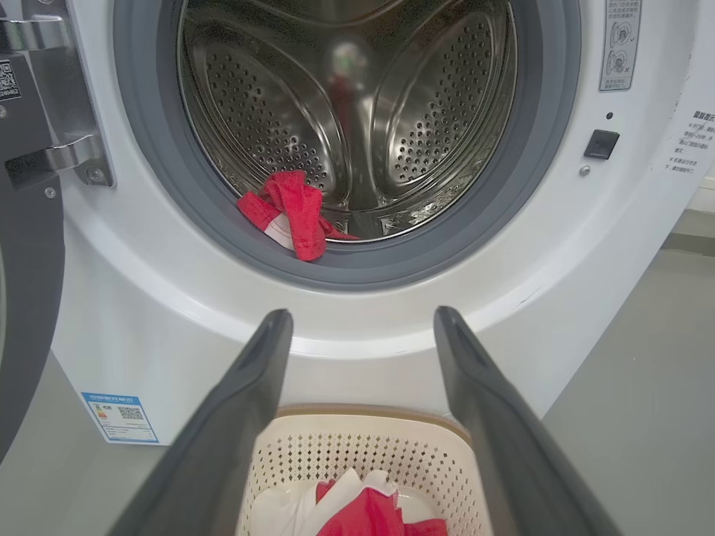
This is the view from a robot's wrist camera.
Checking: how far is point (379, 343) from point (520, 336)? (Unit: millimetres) Close to 150 millimetres.
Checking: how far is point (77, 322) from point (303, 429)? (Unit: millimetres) Close to 268 millimetres.
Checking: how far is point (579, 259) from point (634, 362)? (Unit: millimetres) Close to 656 millimetres.
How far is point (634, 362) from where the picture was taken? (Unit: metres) 0.779 metres.
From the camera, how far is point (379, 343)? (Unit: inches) That's 15.7 inches.
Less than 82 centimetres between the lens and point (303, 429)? yes
